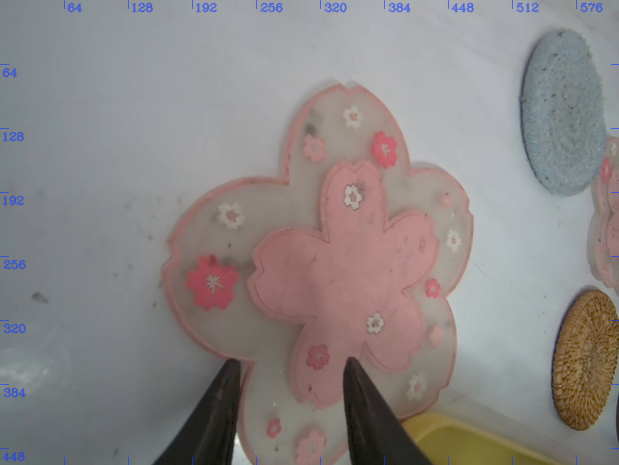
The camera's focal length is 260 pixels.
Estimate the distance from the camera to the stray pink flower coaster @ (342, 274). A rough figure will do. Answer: 12 cm.
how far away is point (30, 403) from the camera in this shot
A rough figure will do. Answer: 7 cm.
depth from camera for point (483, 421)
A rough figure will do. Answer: 18 cm.
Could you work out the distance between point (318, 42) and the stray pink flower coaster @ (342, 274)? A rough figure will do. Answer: 9 cm.
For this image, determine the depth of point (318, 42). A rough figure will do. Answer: 11 cm.
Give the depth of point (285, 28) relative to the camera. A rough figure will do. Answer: 10 cm.
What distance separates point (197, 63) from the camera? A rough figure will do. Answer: 9 cm.
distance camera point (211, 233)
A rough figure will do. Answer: 9 cm.
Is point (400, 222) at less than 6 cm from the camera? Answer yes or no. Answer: No.
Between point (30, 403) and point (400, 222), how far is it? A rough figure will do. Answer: 15 cm.
